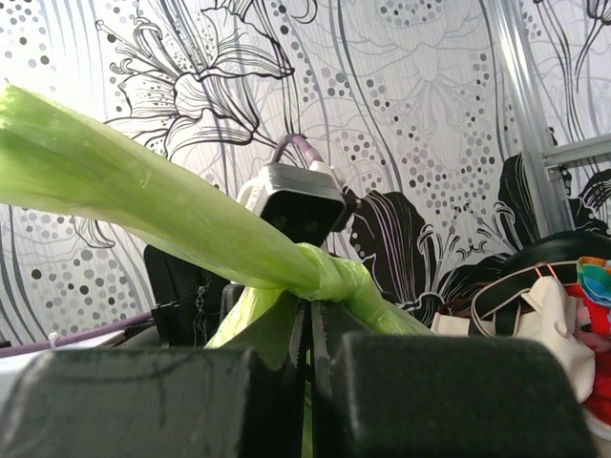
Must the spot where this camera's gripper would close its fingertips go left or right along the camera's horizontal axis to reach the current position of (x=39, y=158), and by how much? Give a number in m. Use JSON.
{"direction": "left", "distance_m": 0.069}

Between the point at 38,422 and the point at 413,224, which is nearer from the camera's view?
the point at 38,422

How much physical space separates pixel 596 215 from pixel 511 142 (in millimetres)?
208

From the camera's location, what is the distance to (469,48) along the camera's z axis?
73.3 cm

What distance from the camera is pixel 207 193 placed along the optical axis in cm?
11.5

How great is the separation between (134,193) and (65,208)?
0.072 feet

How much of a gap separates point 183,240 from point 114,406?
8.2 cm

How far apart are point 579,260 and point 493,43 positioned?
1.519ft

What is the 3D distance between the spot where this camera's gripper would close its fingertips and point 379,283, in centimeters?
59.1

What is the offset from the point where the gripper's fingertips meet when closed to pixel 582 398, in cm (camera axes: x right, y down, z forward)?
(33.8, 18.3, 30.0)

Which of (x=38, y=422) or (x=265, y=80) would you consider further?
(x=265, y=80)

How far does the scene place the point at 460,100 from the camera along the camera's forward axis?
734 mm

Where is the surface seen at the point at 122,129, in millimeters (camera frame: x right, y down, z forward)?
(-310, -177, 620)

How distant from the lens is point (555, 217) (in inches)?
29.42

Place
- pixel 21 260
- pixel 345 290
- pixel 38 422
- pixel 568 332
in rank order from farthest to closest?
pixel 21 260 > pixel 568 332 > pixel 345 290 > pixel 38 422

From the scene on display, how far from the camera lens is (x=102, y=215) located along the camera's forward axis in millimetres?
107

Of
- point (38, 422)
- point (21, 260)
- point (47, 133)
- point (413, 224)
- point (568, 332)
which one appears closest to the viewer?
point (38, 422)

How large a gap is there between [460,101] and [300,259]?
2.416ft

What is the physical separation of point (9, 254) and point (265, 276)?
664 mm

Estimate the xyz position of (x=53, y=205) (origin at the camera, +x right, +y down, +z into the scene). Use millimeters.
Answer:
(-72, -8, 105)

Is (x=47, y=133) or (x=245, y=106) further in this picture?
(x=245, y=106)

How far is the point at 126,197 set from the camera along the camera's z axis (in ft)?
0.339

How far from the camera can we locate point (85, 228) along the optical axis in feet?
2.005

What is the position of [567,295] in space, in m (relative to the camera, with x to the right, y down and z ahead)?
(0.394, 0.092, 0.555)

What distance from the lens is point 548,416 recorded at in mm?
30

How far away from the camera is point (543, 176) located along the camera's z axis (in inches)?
29.30

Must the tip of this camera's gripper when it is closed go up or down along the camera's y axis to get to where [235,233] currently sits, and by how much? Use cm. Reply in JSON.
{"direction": "up", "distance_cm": 1.9}
